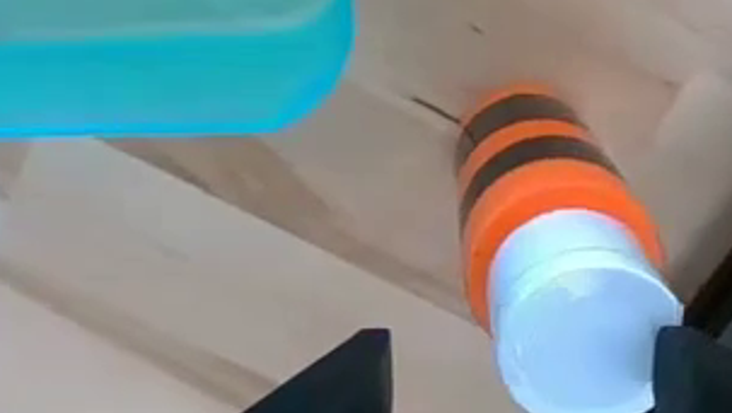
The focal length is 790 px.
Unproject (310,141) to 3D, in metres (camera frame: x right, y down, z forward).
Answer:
(-0.013, -0.016, 0.201)

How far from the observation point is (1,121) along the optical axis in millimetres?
202

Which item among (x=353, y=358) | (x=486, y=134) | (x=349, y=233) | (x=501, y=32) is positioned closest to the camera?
(x=353, y=358)

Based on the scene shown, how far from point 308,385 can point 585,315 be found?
41mm

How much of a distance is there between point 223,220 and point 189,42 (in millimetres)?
46

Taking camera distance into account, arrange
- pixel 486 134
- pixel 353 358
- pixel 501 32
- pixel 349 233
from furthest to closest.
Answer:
pixel 349 233
pixel 501 32
pixel 486 134
pixel 353 358

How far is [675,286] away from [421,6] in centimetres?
10.0

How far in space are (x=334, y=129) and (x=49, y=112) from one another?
2.72 inches

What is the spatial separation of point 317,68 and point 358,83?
10mm

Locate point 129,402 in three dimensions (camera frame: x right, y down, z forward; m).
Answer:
(-0.067, 0.057, 0.235)

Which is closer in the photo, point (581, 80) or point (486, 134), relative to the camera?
point (486, 134)

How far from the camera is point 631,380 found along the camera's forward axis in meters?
0.107

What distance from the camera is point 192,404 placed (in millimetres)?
233

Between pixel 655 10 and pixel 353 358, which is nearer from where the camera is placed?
pixel 353 358

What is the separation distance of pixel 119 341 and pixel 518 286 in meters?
0.152

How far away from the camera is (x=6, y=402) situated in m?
0.239

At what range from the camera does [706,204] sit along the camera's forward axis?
0.196 metres

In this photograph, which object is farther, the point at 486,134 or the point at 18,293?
the point at 18,293

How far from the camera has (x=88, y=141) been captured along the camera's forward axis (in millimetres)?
207

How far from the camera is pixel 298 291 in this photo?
0.711 ft

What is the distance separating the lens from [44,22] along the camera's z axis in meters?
0.197

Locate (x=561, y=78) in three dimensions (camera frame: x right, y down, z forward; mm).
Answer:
(48, -31, 188)

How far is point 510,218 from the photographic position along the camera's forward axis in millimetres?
123
